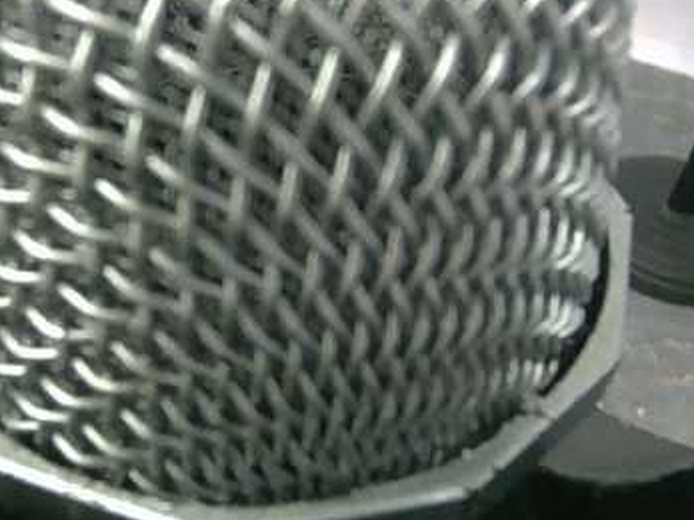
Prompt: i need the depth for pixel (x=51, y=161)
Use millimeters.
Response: 48 mm.

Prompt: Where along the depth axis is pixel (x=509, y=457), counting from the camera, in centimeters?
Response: 6.8 cm.

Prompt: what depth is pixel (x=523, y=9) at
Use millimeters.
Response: 51 mm.

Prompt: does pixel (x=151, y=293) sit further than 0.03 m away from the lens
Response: Yes.

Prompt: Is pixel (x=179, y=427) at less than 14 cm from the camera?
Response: Yes.

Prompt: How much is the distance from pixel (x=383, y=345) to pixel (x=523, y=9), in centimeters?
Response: 2.2 cm.

